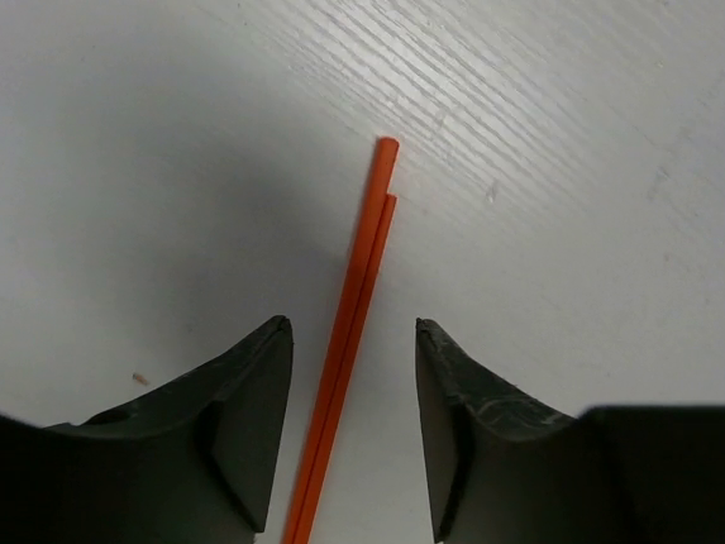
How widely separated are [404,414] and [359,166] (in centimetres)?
10.4

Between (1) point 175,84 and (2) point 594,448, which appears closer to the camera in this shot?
(2) point 594,448

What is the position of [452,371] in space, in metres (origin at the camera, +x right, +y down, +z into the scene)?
(0.018, 0.020, 0.099)

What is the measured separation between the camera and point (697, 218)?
192mm

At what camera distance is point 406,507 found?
22.5 cm

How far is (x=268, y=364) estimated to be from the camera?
0.123 meters

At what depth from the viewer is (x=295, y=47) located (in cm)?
16.3

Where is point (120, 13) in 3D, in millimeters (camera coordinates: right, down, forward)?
(-76, -82, 157)

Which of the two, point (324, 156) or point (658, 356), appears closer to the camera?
point (324, 156)

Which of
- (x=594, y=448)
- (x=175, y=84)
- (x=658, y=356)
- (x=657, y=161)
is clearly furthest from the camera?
(x=658, y=356)

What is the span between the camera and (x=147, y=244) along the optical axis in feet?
0.589

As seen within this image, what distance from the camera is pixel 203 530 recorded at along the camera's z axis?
0.079 meters

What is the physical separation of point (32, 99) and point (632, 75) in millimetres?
205

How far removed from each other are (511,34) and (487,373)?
0.410 ft

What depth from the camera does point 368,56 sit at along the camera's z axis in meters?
0.166

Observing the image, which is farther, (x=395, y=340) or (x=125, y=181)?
(x=395, y=340)

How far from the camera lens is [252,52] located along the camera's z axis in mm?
163

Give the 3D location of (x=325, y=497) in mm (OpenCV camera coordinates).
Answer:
(-16, 100, 219)

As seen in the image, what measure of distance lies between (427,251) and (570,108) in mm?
72

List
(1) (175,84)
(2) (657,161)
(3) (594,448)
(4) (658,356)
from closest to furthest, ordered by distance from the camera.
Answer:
(3) (594,448) < (1) (175,84) < (2) (657,161) < (4) (658,356)

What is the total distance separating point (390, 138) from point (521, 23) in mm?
59

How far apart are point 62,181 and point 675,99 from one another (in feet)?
0.720

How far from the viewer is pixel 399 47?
166 millimetres
